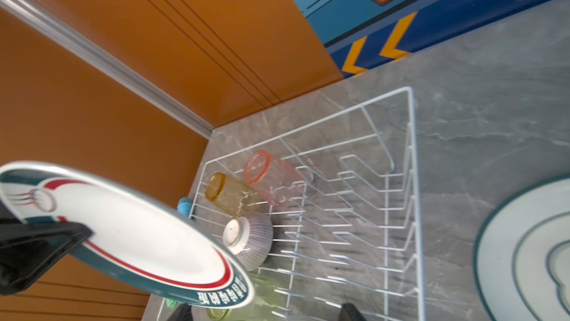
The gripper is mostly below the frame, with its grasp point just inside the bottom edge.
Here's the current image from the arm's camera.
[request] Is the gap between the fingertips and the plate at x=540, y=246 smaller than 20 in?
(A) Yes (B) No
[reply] A
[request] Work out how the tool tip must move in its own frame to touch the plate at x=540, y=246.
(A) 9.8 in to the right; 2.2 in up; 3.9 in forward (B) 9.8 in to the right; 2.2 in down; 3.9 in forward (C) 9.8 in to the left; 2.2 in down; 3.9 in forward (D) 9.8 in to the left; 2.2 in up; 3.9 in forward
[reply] B
